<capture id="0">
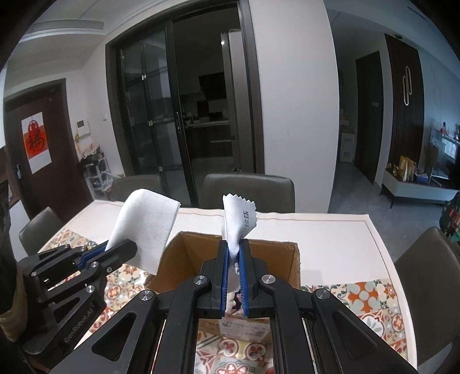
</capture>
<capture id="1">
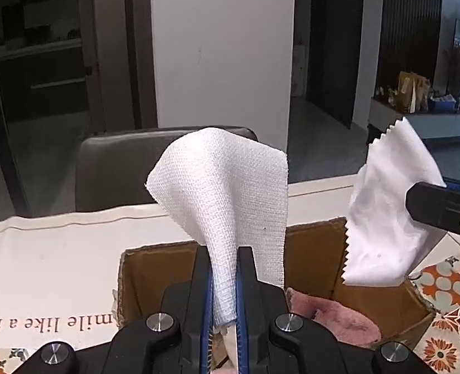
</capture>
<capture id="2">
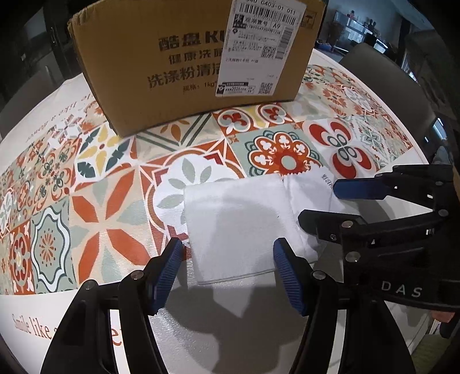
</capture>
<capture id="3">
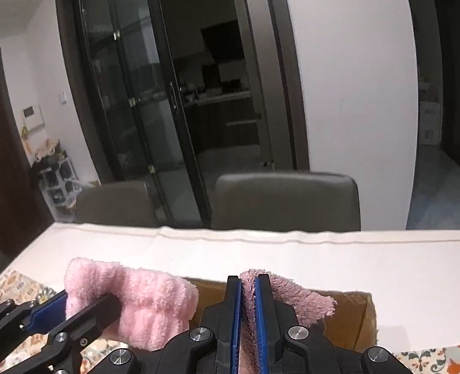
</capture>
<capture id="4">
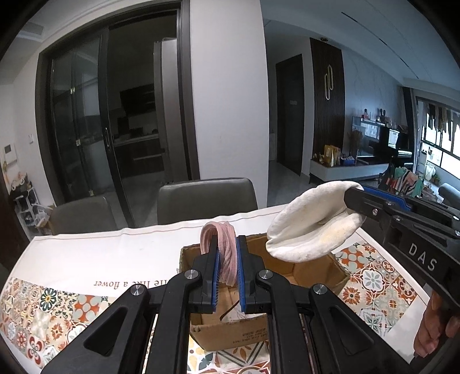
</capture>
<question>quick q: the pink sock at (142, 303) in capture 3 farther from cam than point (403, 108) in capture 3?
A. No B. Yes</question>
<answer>A</answer>
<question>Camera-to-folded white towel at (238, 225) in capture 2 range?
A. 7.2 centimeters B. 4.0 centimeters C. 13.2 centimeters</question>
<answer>C</answer>
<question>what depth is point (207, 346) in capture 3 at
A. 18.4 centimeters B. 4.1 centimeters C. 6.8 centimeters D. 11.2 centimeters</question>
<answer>C</answer>
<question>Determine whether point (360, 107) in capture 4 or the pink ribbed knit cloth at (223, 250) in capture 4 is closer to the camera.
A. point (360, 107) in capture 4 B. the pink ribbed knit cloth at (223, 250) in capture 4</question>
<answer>B</answer>
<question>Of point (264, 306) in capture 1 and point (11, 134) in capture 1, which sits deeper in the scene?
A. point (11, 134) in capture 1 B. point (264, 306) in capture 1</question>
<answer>A</answer>
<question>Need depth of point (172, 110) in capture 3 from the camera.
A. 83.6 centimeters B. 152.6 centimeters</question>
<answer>B</answer>
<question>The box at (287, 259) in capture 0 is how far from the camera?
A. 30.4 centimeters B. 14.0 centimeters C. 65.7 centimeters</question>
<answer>A</answer>
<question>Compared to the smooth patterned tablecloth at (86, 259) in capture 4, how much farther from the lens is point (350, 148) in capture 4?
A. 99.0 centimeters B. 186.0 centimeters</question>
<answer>B</answer>
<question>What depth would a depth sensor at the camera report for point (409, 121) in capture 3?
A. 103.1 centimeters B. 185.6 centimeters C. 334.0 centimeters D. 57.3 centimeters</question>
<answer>A</answer>
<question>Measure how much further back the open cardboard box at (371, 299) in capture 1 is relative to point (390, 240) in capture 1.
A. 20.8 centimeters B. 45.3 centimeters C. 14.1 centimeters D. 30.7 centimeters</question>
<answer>C</answer>
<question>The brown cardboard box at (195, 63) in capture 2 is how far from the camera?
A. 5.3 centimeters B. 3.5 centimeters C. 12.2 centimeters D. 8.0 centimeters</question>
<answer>C</answer>
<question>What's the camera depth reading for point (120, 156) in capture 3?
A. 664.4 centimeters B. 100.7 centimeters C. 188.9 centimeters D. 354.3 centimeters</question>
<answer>C</answer>
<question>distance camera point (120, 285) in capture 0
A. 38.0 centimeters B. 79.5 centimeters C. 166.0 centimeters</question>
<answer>A</answer>
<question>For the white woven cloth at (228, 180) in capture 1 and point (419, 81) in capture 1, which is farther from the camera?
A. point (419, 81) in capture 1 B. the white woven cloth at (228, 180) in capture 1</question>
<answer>A</answer>
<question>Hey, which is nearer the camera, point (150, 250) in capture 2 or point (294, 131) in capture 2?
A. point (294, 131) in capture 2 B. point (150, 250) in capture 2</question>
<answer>B</answer>
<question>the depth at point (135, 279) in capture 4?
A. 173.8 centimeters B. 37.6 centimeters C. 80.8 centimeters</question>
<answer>B</answer>
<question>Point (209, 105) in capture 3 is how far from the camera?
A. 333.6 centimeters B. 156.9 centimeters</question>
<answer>A</answer>
